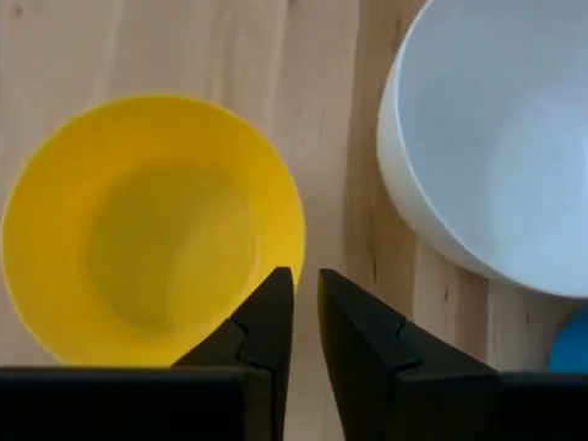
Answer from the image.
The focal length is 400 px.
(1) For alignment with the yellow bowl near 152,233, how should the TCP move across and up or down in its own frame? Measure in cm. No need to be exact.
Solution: The alignment correction needed for the yellow bowl near 152,233 in the gripper's frame is 7 centimetres left and 2 centimetres down.
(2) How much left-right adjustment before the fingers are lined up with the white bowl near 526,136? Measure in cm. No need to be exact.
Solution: Roughly 15 centimetres right for the white bowl near 526,136.
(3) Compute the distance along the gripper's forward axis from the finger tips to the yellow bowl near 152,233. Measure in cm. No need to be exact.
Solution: Estimated 10 centimetres.
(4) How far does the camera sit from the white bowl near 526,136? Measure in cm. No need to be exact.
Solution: The depth is 24 centimetres.
